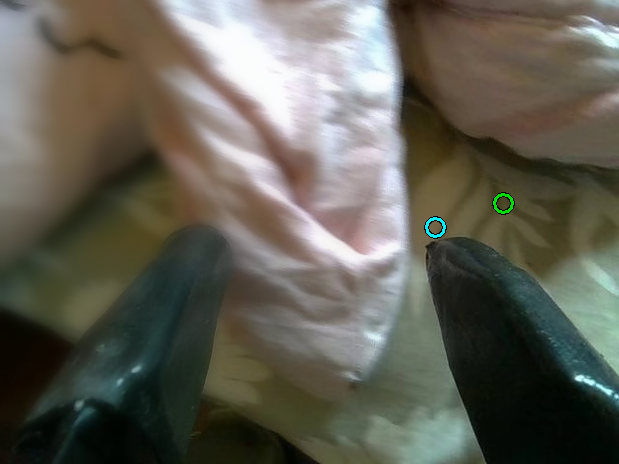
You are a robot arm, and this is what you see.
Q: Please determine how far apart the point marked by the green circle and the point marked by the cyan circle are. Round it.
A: Approx. 4 cm.
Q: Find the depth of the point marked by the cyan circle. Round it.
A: Approx. 17 cm.
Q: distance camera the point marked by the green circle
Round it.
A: Approx. 18 cm.
